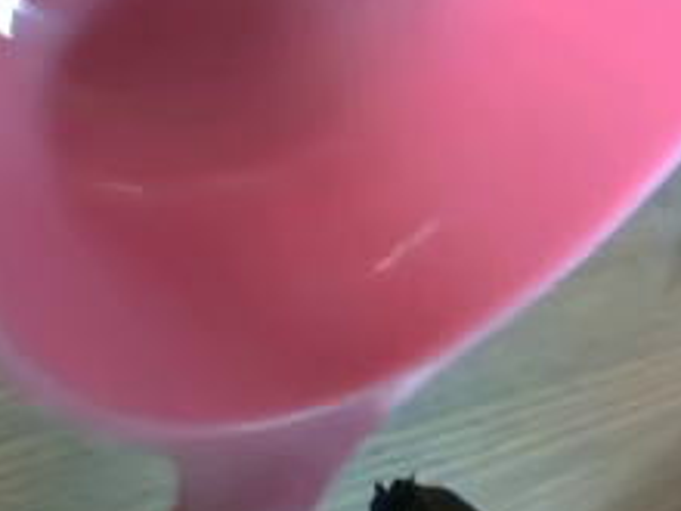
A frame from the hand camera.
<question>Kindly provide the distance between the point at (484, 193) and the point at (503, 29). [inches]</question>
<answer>Approx. 0.6 in</answer>
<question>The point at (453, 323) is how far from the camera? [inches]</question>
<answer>Approx. 3.1 in</answer>
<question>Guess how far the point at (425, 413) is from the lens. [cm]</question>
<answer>Approx. 18.3 cm</answer>
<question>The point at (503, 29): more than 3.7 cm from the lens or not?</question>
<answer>Yes</answer>
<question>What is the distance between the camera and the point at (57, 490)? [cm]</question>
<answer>Approx. 12.4 cm</answer>
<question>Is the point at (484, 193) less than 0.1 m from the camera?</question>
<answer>Yes</answer>
